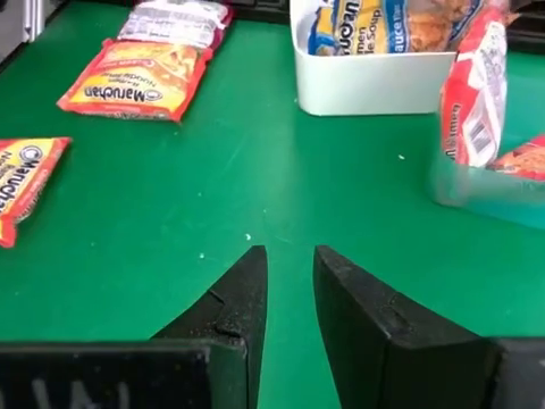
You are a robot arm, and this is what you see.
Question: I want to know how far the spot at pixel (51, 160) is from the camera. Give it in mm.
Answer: 363 millimetres

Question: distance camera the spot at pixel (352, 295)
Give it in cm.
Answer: 7.4 centimetres

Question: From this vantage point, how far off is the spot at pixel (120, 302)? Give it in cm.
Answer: 30.4 centimetres

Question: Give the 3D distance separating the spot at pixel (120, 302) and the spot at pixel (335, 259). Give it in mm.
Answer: 261 millimetres

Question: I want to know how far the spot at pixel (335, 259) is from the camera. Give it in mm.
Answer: 95 millimetres

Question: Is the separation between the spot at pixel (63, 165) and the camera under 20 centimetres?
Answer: No

